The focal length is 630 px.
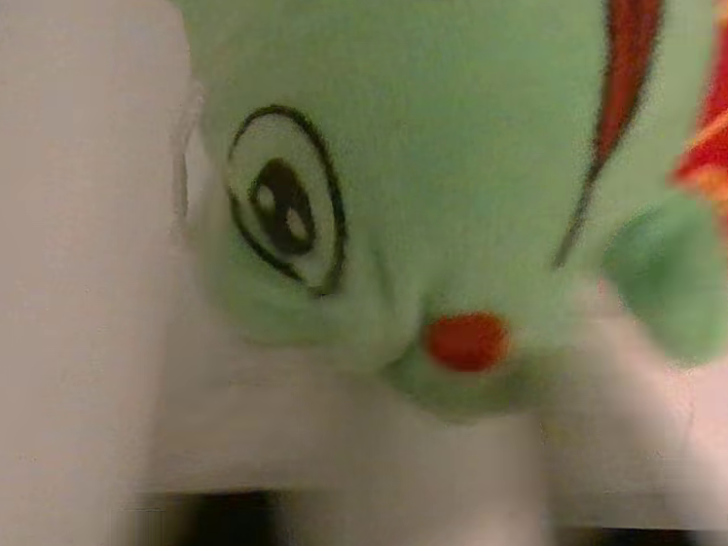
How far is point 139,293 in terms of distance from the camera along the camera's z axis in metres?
0.16

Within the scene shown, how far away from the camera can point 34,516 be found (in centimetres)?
13.5

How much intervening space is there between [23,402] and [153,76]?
94 mm

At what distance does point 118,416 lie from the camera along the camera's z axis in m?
0.14

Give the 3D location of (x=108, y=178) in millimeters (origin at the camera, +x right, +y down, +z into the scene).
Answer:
(-67, -25, 167)

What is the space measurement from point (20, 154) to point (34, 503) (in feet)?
0.29

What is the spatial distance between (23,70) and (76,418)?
0.10 m

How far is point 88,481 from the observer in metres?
0.14

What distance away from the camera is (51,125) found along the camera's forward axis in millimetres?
170

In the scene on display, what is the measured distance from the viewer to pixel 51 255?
15.7 centimetres

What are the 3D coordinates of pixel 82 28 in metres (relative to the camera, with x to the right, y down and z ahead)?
(-0.080, -0.069, 0.183)

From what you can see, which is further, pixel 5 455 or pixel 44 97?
pixel 44 97

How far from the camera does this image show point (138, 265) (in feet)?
0.52

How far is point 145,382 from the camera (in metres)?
0.15

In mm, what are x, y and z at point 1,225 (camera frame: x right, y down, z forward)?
(-92, -12, 159)

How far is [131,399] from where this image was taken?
14.7 cm

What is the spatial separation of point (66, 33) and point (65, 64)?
0.035 ft

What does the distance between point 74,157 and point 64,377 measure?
0.06 metres
